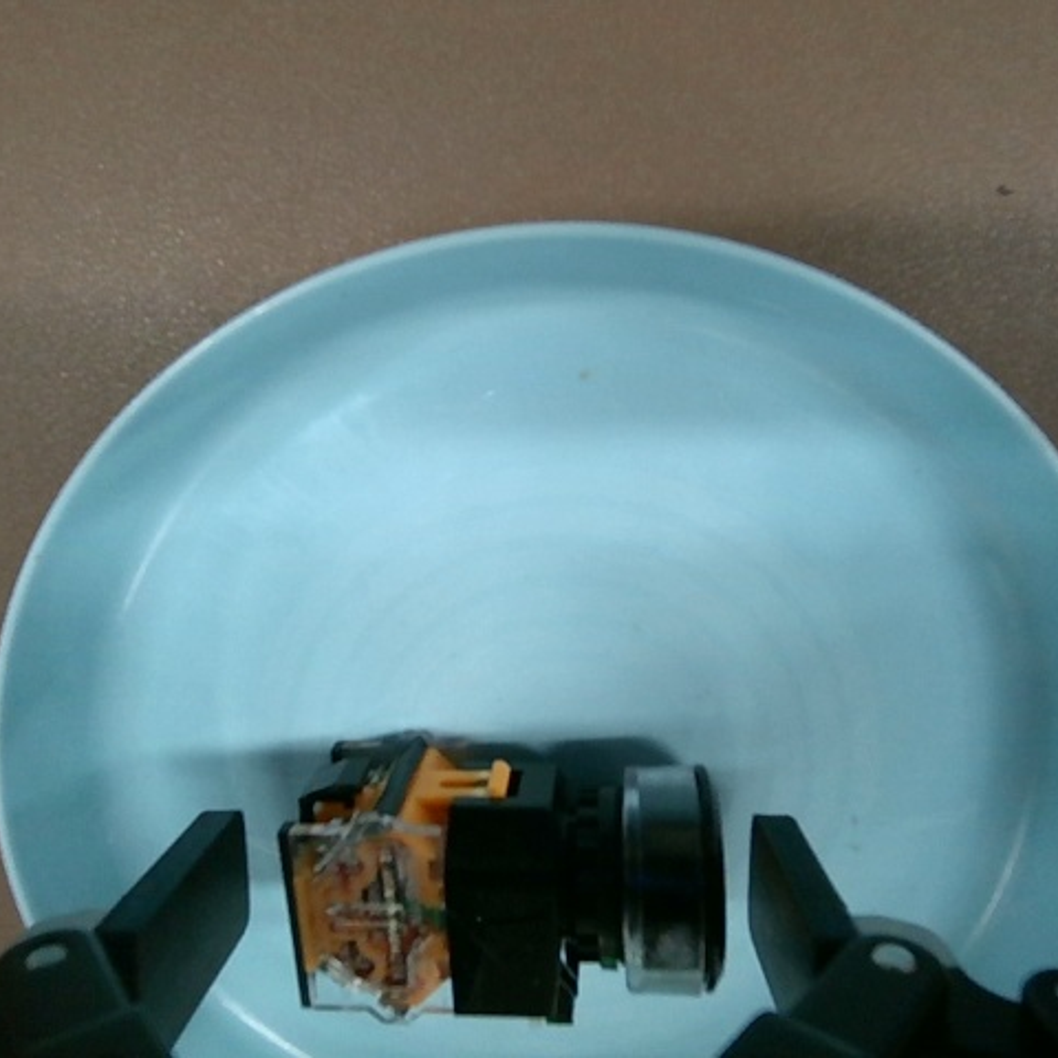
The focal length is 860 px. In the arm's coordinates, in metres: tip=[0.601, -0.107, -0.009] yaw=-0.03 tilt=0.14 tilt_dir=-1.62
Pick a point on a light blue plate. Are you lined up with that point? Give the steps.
Light blue plate: pixel (541, 483)
Going straight down, the gripper lands at: (497, 861)
Error right in the picture: about 0.010 m
Error up in the picture: about 0.075 m
Picture right, in the arm's axes = (cos(yaw), sin(yaw)) = (cos(-0.03), sin(-0.03)) = (1.000, -0.030)
Picture up, in the arm's axes = (-sin(yaw), cos(yaw)) = (0.030, 1.000)
Move = error right * picture right + error up * picture up = 0.010 * (1.000, -0.030) + 0.075 * (0.030, 1.000) = (0.012, 0.075) m
Goal = tip + move = (0.601, -0.107) + (0.012, 0.075) = (0.613, -0.032) m
Length of the move = sqrt(0.012^2 + 0.075^2) = 0.076 m
Lined up (within 0.02 m)? 0.076 >= 0.02, so no
